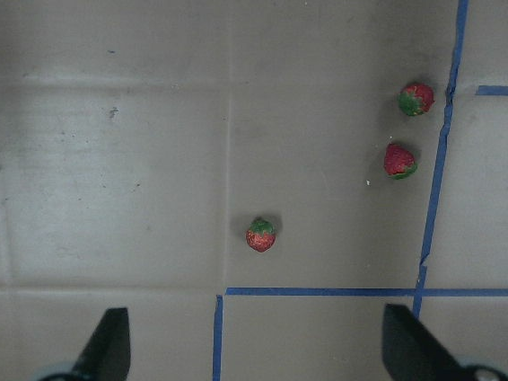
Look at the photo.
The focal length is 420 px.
- How far is it, along the gripper's heading, from the fingertips to the red strawberry near [398, 163]?
[A] 0.096 metres
[B] 0.272 metres
[C] 0.161 metres
- [B]
- Which horizontal and vertical shift centers the end effector on the red strawberry near [398, 163]?
[A] 0.168 metres to the right, 0.036 metres down
[B] 0.168 metres to the left, 0.036 metres down
[C] 0.168 metres to the right, 0.036 metres up
[D] 0.168 metres to the left, 0.036 metres up
- [C]
